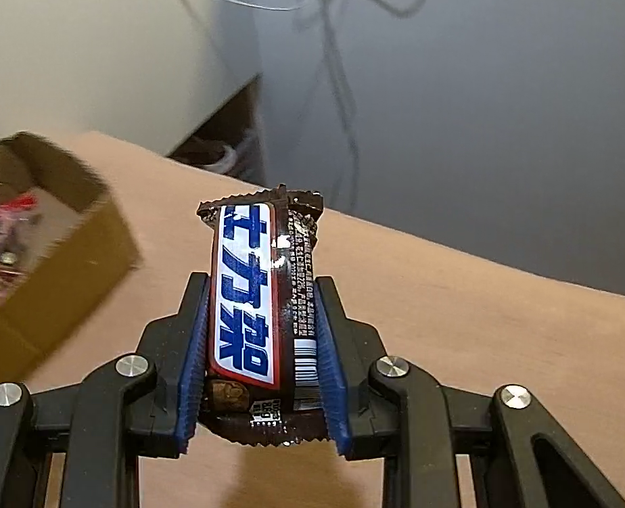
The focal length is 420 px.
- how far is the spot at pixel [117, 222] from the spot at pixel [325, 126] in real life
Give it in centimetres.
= 55.6
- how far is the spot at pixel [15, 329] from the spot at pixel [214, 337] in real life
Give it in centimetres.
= 16.7
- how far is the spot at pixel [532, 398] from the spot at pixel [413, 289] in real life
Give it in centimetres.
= 17.2
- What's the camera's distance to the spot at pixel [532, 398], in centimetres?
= 7.5
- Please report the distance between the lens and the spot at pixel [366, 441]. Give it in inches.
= 2.9
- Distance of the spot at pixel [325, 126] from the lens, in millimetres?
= 727
